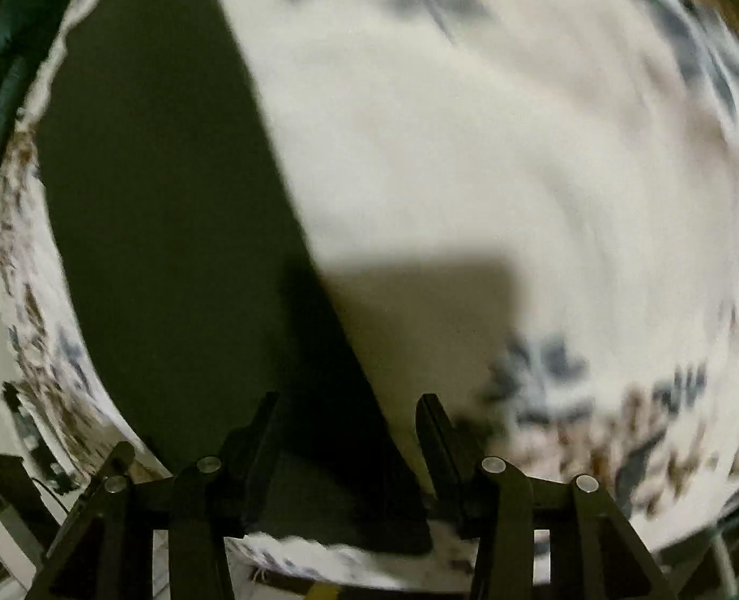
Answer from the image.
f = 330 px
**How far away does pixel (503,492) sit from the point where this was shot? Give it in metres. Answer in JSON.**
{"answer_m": 0.062}

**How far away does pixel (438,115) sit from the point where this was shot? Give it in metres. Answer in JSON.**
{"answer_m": 0.131}

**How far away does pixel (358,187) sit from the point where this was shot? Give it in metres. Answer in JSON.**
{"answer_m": 0.153}

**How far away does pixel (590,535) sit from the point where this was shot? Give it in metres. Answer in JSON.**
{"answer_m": 0.046}

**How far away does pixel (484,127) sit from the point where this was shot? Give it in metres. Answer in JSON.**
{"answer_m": 0.128}

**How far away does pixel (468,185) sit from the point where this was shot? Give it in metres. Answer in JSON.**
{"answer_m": 0.140}

